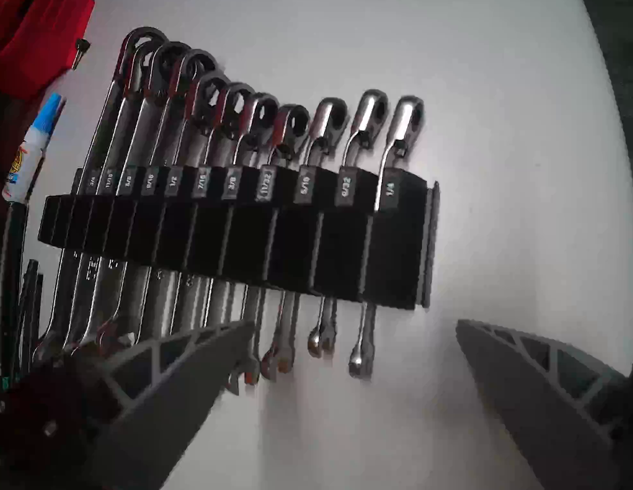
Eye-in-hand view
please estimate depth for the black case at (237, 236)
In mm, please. 138mm
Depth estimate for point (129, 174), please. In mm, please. 175mm
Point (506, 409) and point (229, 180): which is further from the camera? point (229, 180)
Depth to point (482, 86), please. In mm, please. 135mm
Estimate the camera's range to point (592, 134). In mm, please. 113mm
